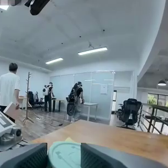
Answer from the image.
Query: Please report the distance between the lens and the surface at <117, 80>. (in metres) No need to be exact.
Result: 4.75 metres
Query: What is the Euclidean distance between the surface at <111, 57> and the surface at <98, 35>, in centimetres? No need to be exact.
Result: 124 centimetres
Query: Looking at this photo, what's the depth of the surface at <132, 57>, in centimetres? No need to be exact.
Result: 384 centimetres
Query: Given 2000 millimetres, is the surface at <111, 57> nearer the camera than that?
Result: No
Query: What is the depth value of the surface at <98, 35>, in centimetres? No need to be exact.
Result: 367 centimetres
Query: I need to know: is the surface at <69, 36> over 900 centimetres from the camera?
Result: No
